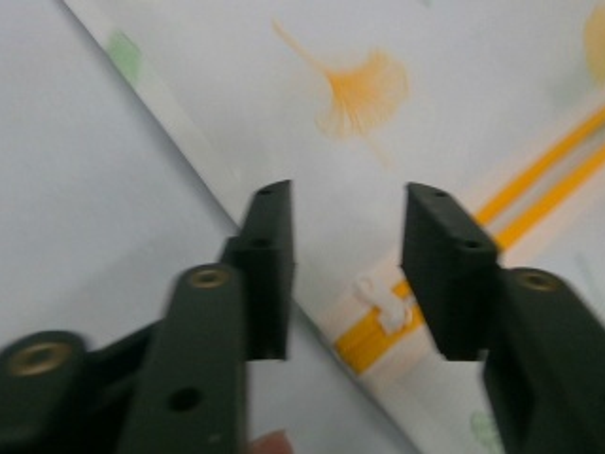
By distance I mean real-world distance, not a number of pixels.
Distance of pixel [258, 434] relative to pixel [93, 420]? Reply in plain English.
Looks like 6.5 cm.

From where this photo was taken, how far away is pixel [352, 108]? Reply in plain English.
Estimated at 16.9 cm.

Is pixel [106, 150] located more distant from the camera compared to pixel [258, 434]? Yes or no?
Yes.

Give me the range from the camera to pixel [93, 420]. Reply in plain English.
The camera is 6.1 cm from pixel [93, 420].

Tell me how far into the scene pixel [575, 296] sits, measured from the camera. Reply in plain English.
Maybe 6.8 cm.

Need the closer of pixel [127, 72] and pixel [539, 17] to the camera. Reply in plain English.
pixel [127, 72]

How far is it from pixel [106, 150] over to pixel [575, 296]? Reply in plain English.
They're about 15.3 cm apart.

